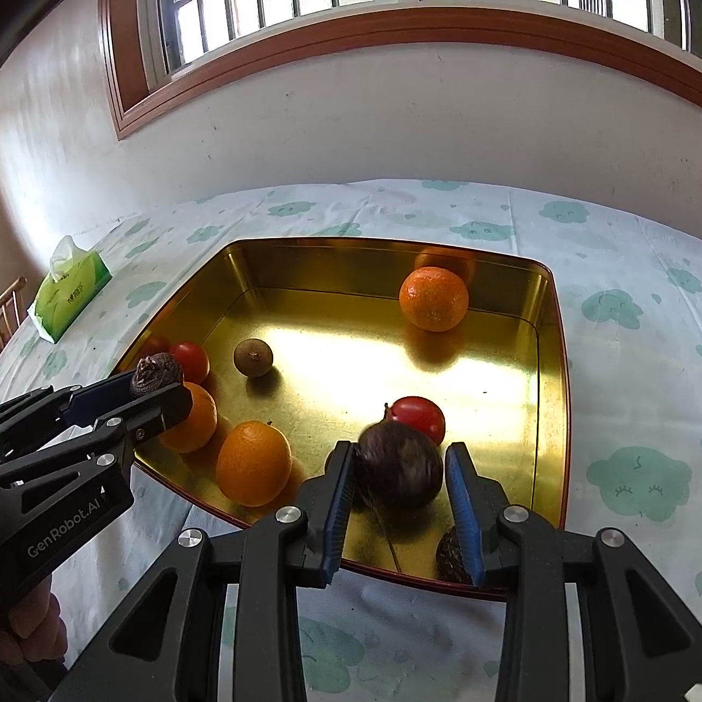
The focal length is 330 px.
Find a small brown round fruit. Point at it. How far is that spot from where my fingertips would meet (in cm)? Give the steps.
Where the fingertips would meet: pixel (402, 457), depth ≈ 12.9 cm
Small brown round fruit: pixel (252, 357), depth ≈ 18.3 cm
Ahead = object depth - fingertip depth = 18.3 - 12.9 = 5.4 cm
Right of the fingertips ≈ -8.8 cm
Down from the fingertips ≈ -4.2 cm
Distance = √(ahead² + right² + down²) = √(5.4² + (-8.8)² + (-4.2)²) = 11.1 cm
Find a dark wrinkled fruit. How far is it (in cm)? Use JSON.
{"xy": [156, 371], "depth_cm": 13.3}
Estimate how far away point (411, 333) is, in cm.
21.4
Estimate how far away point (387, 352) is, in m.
0.20
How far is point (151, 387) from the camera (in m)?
0.13
